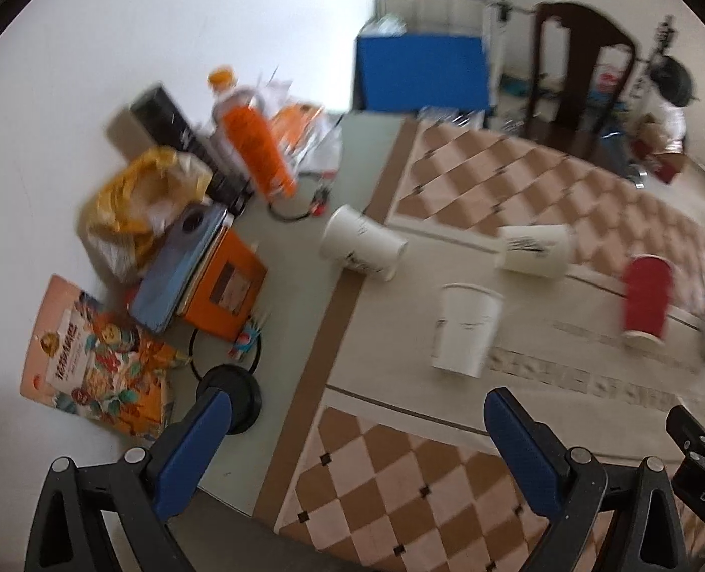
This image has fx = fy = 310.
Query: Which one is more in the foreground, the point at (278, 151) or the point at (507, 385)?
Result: The point at (507, 385)
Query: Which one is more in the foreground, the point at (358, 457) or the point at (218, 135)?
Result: The point at (358, 457)
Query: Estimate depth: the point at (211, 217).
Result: 31.6 centimetres
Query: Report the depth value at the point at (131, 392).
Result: 30.6 centimetres
